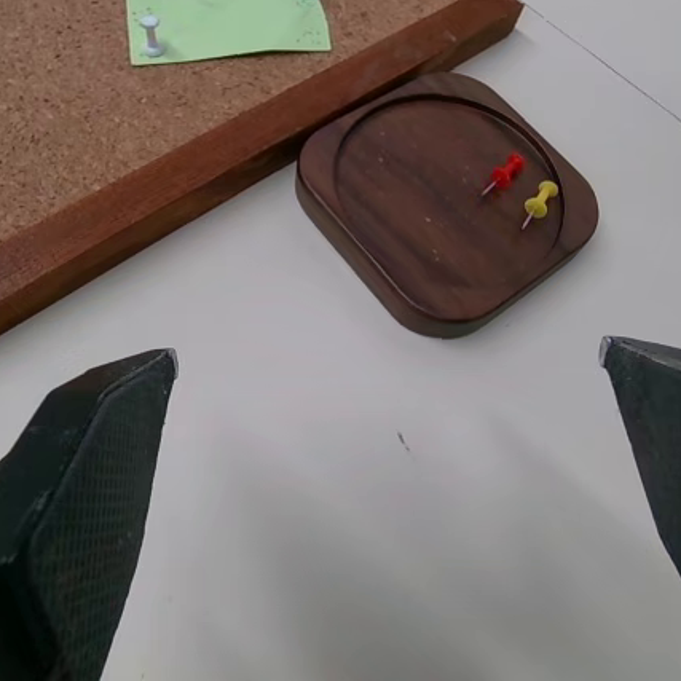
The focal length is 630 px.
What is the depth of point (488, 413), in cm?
19.3
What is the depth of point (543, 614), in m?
0.17
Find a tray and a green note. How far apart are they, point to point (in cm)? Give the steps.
Tray: pixel (447, 201), depth ≈ 21.3 cm
Green note: pixel (228, 10), depth ≈ 23.6 cm
Gap across the image ≈ 10.9 cm
Depth gap = 23.6 - 21.3 = 2.3 cm
Total distance = √(gap across the image² + depth gap²) = √(10.9² + 2.3²) = 11.1 cm
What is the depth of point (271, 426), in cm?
18.3
